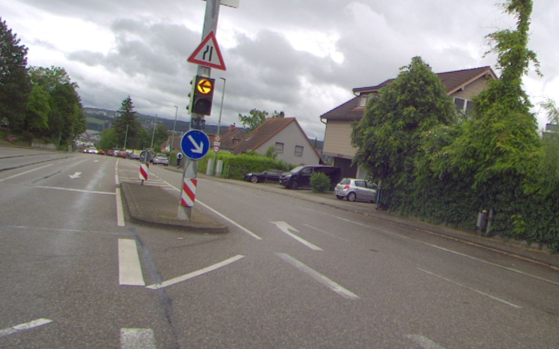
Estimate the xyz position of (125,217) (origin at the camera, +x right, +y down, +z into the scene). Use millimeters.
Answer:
(-3231, 899, 12087)

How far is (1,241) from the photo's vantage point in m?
7.90

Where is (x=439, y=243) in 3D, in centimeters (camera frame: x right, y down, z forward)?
(505, 210, 1630)

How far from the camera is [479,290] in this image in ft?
28.2

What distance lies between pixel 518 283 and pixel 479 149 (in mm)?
9435

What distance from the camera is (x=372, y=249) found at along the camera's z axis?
12.4 m

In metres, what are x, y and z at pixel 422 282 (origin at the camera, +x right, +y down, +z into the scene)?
(2.39, 1.74, 8.69)

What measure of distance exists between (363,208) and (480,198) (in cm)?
1009

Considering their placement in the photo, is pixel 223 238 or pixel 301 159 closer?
pixel 223 238

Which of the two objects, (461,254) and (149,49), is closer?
(149,49)

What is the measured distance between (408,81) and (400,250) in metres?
15.6

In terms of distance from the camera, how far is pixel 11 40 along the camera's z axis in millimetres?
73238

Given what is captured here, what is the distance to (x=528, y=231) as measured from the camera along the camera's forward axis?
1766 cm

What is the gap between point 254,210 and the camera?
18.8 m

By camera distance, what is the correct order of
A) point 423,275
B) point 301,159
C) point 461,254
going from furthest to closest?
point 301,159 → point 461,254 → point 423,275

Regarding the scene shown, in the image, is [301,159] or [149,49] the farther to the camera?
[301,159]

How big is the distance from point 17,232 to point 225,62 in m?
5.04

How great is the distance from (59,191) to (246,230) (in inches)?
272

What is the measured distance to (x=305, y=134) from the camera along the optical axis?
58.5 metres

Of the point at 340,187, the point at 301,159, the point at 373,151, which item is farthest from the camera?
the point at 301,159

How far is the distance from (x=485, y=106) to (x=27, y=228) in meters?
16.0

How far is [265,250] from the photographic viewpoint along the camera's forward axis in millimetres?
9876

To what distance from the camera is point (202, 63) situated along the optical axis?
37.3ft
